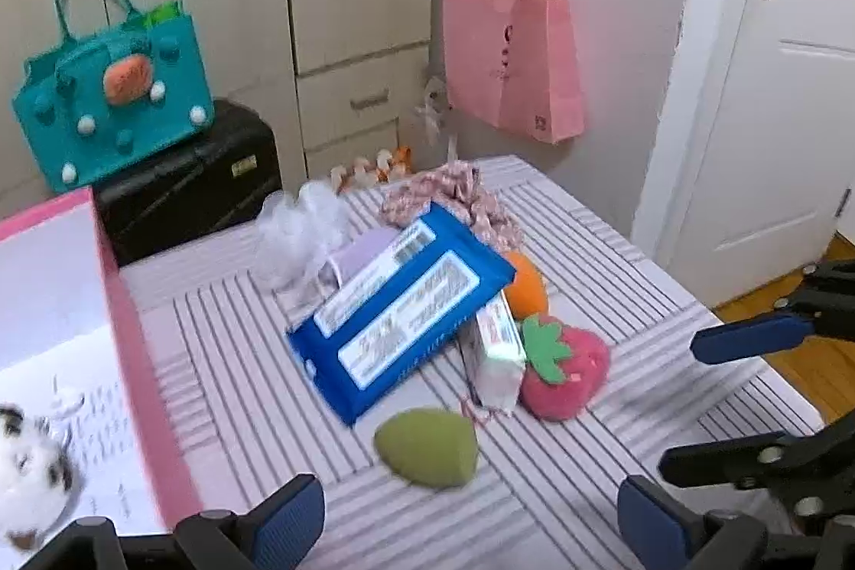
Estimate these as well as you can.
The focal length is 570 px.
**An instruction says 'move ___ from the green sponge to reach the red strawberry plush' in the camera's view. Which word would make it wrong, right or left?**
left

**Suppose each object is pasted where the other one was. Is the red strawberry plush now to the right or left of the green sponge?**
left

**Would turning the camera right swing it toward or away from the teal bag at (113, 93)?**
away from

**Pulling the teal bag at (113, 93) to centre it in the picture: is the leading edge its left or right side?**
right

